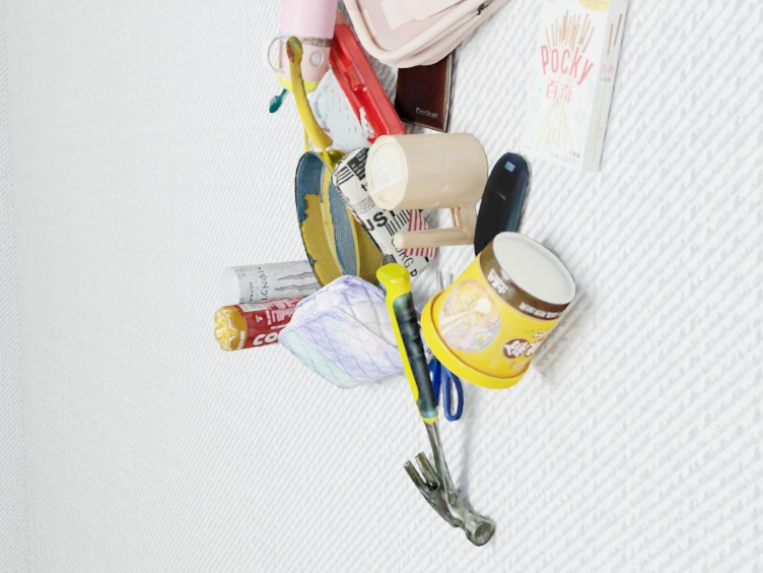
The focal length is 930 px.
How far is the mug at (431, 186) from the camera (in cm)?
98.9
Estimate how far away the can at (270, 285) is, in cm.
123.9
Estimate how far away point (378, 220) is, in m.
1.005
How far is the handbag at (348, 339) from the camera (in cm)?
110.2
